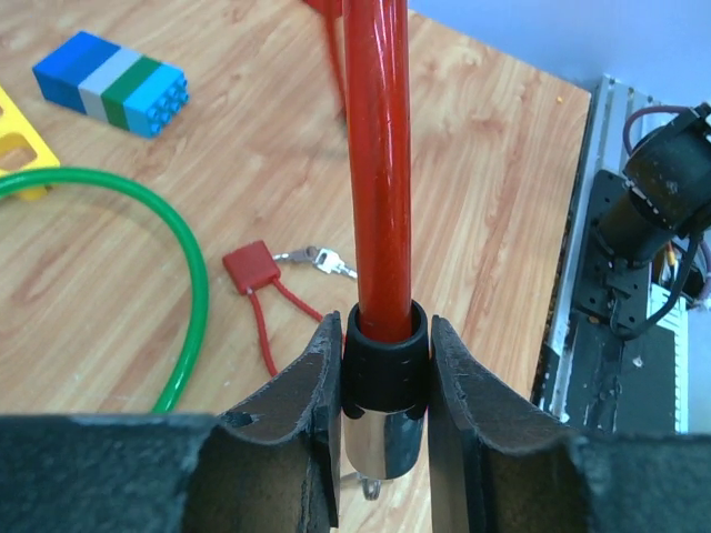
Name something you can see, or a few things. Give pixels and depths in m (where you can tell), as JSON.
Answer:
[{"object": "tiny silvery-grey metal key", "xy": [329, 263], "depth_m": 0.396}, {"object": "glossy red cable", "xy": [378, 167]}, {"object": "small red padlock", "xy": [250, 269], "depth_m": 0.361}, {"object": "green cable", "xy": [198, 285]}, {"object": "wooden table", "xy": [494, 167], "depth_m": 0.501}]

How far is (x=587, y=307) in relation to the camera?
1.359ft

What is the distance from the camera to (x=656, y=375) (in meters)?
0.393

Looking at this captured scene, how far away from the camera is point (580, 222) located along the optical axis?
1.575 feet

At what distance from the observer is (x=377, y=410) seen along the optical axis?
0.121m

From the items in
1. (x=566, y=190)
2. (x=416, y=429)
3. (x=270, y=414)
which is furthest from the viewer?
(x=566, y=190)

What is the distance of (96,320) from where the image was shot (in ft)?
1.119

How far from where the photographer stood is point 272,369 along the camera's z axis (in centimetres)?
33.7

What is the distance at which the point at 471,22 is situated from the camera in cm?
66.6

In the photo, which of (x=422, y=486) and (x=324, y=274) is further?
(x=324, y=274)

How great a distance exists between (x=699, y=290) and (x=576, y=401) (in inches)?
8.28

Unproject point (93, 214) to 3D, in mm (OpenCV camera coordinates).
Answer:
(-199, -39, 384)

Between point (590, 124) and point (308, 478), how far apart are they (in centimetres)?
64.3

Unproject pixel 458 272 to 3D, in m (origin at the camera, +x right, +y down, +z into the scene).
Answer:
(0.091, 0.005, 0.418)

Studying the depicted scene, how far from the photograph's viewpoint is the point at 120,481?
1.32 inches

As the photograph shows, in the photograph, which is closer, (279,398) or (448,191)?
(279,398)

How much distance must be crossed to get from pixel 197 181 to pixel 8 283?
15.2cm

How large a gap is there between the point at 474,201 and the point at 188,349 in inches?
11.56
